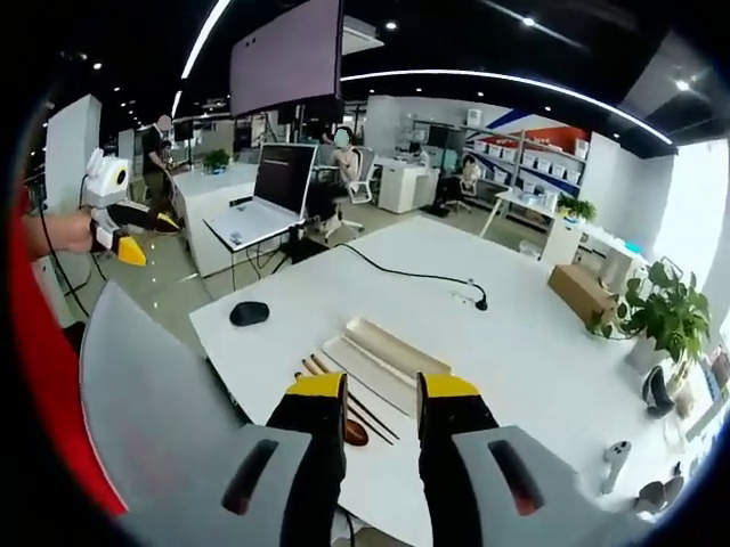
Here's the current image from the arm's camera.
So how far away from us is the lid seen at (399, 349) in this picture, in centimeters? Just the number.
47.5
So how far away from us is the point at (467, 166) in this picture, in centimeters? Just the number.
422.0
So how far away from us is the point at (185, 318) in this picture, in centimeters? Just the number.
141.9
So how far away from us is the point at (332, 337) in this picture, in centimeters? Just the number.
50.3
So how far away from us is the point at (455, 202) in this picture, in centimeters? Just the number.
458.5
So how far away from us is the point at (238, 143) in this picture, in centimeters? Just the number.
415.4
